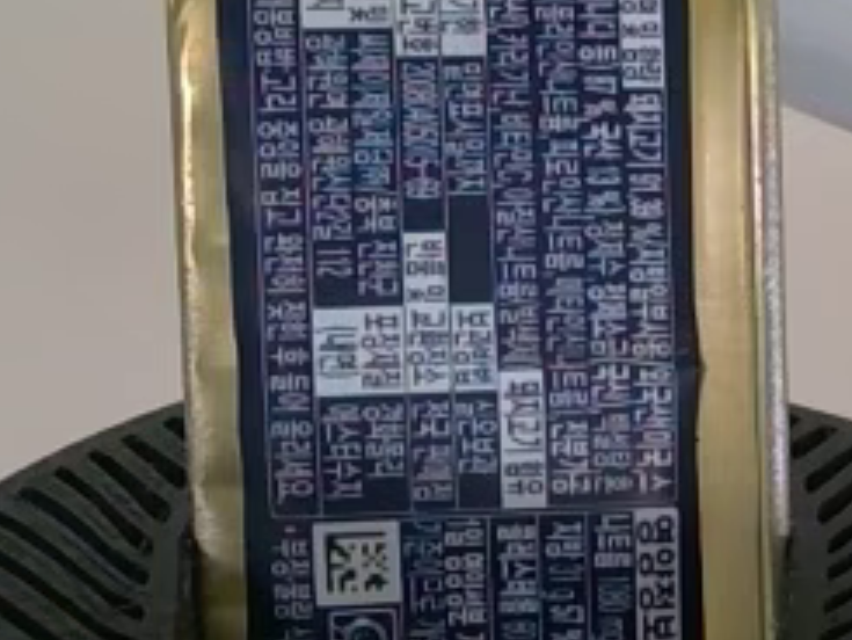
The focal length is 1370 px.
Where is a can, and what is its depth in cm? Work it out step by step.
Location: (478, 182)
Opposite edges: (190, 407), (780, 375)
Span in pixels = sqrt((780 - 190)^2 + (407 - 375)^2) = 591 px
Actual span ≈ 4.4 cm
Distance = focal length * actual span / span in pixels = 1370 * 4.4 / 591 = 10.2 cm
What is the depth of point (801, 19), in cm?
53.4
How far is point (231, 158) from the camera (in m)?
0.10
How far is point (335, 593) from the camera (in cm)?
10.2
